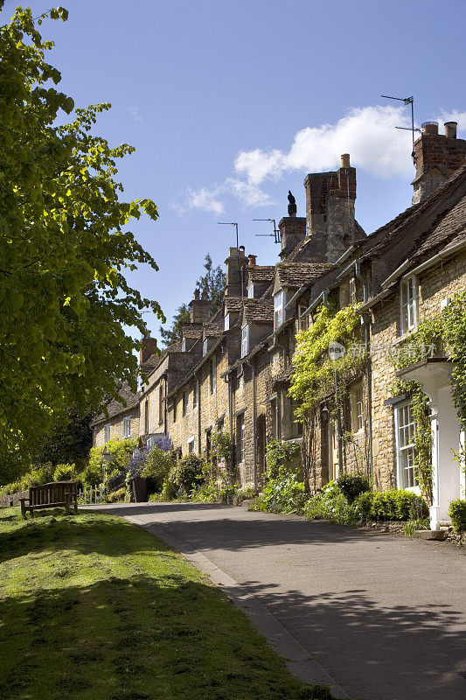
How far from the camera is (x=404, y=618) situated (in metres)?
7.43

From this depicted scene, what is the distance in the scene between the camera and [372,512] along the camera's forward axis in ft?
52.4

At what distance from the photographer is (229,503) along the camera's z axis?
1118 inches

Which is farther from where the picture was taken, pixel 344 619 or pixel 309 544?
pixel 309 544

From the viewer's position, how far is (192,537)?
15.3 m

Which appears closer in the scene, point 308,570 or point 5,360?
point 5,360

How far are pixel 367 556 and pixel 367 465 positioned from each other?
6537 millimetres

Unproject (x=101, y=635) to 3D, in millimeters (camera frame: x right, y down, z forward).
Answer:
(-1215, 2644, 7176)

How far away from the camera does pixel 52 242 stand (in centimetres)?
701

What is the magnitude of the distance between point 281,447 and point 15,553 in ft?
36.4

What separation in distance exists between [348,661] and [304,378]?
613 inches

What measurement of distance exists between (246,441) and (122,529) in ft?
40.2

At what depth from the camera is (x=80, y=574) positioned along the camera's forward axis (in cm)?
1077

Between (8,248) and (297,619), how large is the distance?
4451 millimetres

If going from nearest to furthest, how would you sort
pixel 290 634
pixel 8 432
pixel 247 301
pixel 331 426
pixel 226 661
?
1. pixel 226 661
2. pixel 290 634
3. pixel 8 432
4. pixel 331 426
5. pixel 247 301

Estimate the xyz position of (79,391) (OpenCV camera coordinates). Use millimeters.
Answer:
(-2815, 760, 14172)

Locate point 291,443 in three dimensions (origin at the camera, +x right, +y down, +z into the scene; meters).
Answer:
(1.81, 2.87, 23.88)

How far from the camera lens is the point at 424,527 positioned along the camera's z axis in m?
14.1

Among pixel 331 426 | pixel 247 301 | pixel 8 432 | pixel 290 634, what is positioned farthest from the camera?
pixel 247 301

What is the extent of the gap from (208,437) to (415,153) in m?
17.5

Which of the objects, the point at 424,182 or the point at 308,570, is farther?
the point at 424,182

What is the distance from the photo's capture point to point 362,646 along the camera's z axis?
6.53 meters

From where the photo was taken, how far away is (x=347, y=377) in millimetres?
19203
